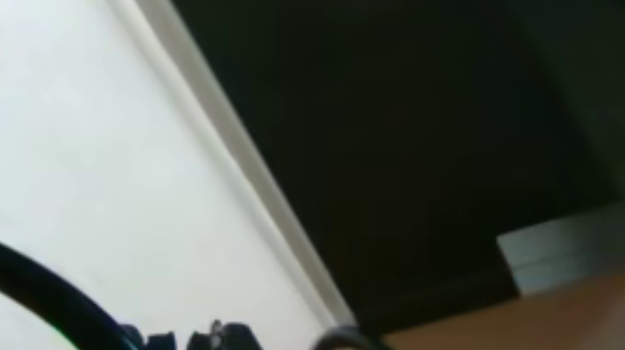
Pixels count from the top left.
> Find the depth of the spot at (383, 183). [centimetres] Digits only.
101.5
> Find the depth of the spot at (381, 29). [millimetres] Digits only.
843
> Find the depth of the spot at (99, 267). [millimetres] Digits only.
769
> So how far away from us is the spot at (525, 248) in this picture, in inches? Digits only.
42.5
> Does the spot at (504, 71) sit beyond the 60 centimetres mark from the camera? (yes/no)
yes
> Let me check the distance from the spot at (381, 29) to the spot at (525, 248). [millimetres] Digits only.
403
